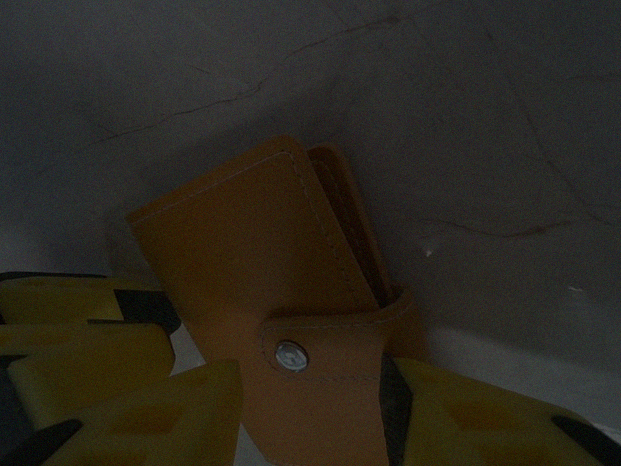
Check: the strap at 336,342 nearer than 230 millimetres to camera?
yep
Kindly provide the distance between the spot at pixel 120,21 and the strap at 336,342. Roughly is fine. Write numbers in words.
one hundred six millimetres
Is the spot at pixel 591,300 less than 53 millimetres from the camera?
nope
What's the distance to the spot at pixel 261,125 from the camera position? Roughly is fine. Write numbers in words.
one hundred one millimetres
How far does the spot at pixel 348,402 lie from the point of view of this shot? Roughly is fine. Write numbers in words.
one hundred three millimetres
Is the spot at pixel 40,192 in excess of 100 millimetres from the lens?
yep
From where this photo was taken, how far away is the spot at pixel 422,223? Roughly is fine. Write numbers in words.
ninety-three millimetres
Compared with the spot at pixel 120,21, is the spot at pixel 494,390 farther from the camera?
nope
